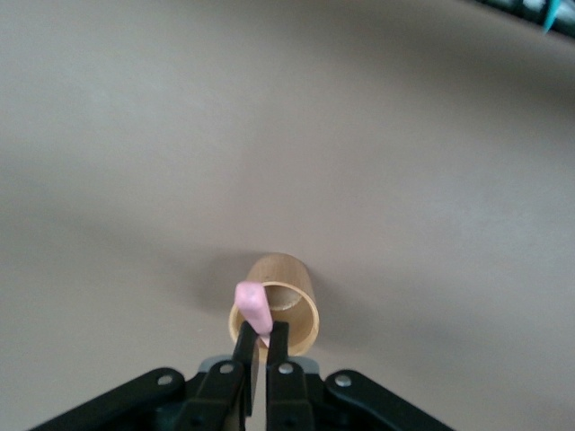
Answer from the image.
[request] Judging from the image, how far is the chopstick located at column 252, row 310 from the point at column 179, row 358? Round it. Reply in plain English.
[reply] The real-world distance between the chopstick located at column 252, row 310 and the point at column 179, row 358 is approximately 16 inches.
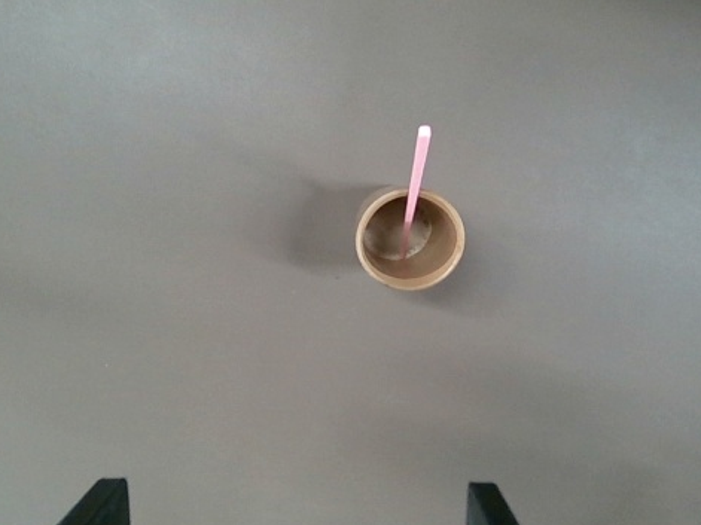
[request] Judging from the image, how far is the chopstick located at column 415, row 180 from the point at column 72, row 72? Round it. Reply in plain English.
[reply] The real-world distance between the chopstick located at column 415, row 180 and the point at column 72, row 72 is approximately 14 inches.
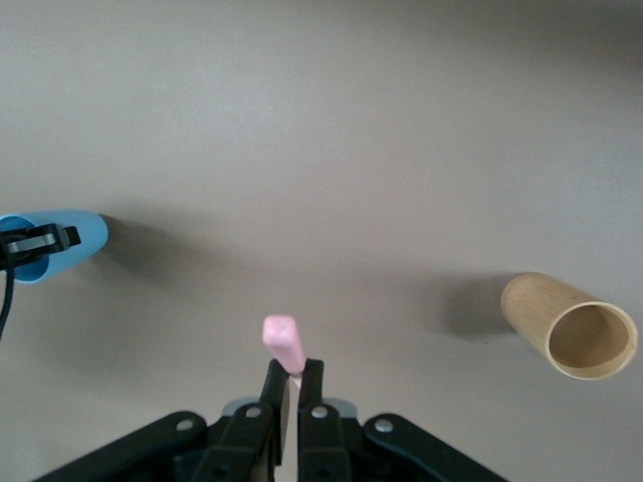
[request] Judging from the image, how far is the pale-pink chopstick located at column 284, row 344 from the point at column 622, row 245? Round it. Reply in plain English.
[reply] The real-world distance between the pale-pink chopstick located at column 284, row 344 and the point at column 622, row 245 is approximately 20 inches.
